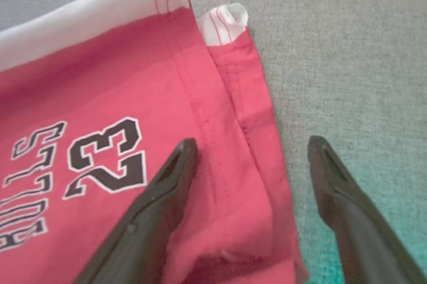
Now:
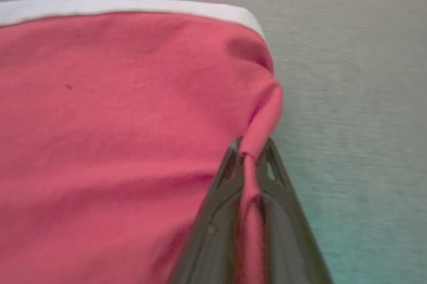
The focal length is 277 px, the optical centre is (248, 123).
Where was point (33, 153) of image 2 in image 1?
out of view
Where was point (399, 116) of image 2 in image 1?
out of view
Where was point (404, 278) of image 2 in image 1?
out of view
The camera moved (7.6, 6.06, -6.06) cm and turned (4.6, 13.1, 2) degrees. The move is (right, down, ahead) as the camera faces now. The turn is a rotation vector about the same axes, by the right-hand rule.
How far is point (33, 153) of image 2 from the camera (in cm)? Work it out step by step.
In image 1: out of view, so can't triangulate
Estimated depth ≈ 13.0 cm
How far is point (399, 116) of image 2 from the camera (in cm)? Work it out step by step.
In image 1: out of view, so can't triangulate
Estimated depth ≈ 17.5 cm
